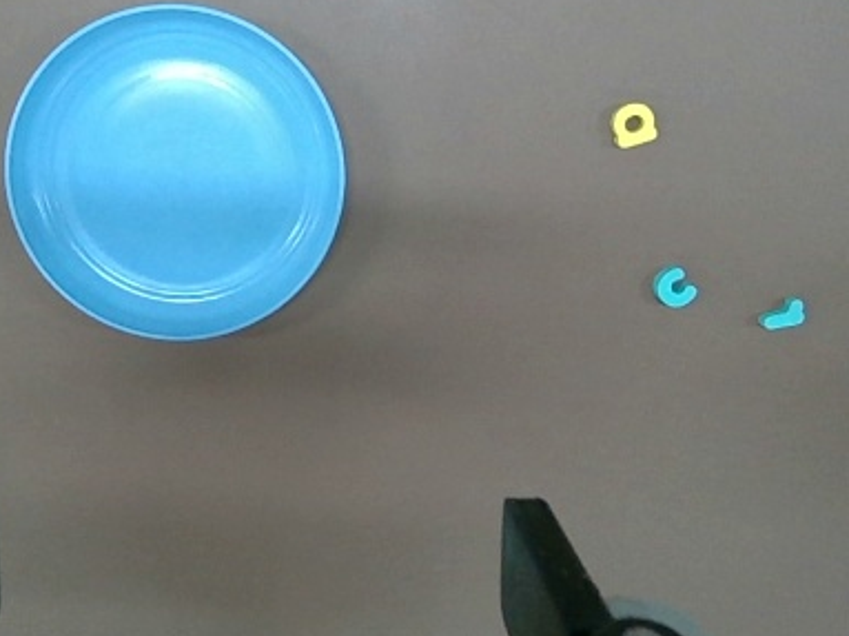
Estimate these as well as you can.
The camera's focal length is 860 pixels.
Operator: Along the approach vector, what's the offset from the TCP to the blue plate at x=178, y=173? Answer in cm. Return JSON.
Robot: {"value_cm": 35.8}
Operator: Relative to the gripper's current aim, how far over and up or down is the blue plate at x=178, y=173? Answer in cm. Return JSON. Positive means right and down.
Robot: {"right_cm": -6.7, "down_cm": -4.3}
